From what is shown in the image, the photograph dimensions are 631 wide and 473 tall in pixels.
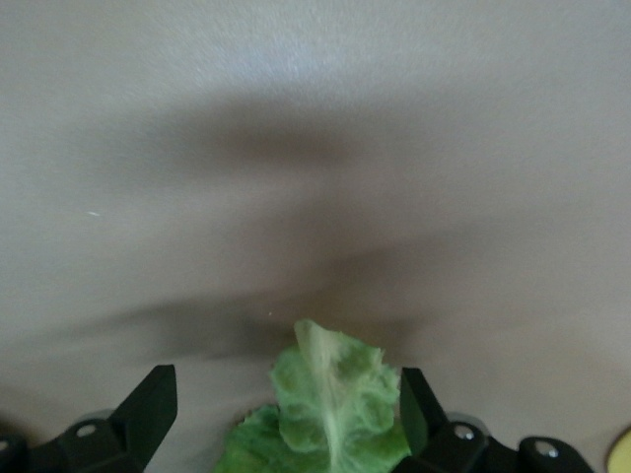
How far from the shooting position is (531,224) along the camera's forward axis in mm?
172

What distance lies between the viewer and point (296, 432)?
0.188m

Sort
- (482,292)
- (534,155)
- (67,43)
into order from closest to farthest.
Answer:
(67,43) < (534,155) < (482,292)

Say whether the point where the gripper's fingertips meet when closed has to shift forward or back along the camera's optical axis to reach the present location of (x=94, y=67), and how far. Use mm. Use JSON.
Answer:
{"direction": "back", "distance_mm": 21}

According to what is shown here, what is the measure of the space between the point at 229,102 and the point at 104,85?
48mm

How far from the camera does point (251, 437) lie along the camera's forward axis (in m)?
0.198

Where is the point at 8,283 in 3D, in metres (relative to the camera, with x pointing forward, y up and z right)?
(0.168, -0.020, -0.137)

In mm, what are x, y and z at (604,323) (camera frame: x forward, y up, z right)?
(192, -44, 146)

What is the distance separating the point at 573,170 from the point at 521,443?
12.1 centimetres

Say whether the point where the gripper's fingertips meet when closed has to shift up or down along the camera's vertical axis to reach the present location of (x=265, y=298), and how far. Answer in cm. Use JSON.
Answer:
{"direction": "up", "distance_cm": 3.2}

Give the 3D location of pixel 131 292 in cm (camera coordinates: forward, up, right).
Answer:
(17.2, -2.5, -8.5)

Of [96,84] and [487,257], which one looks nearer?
[96,84]

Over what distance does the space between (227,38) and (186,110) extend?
0.102 feet

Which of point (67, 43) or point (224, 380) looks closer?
point (67, 43)

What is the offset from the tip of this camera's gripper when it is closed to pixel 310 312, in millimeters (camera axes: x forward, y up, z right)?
(17, 24, 7)

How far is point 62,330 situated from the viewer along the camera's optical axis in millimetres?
176

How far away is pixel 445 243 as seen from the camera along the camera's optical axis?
0.173 meters

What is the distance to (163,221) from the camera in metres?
0.163

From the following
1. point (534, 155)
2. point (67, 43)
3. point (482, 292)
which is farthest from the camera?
point (482, 292)

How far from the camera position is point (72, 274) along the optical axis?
6.62 inches

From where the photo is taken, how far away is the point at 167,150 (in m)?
0.154

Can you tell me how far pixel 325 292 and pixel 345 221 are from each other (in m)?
0.035

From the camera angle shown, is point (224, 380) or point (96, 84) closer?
point (96, 84)

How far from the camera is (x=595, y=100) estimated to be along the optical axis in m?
0.156

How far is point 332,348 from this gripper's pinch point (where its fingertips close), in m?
0.021

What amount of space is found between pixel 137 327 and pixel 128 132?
0.089 meters

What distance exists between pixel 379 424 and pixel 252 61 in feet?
0.565
